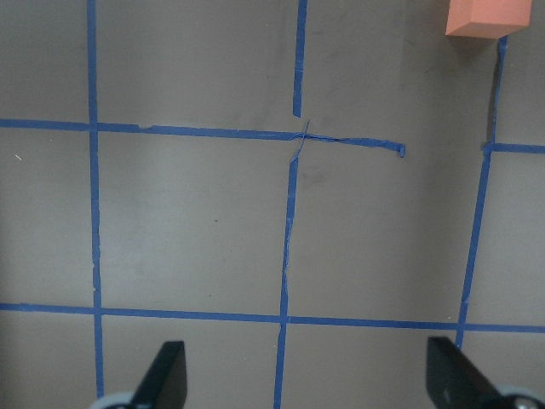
the orange block seen at (485,19) lateral displacement from the gripper axis = right 20 cm
fingertip advance needed to reach the orange block seen at (485,19) = 27 cm
up/down move to align with the orange block seen at (485,19) (tool frame) = up 22 cm
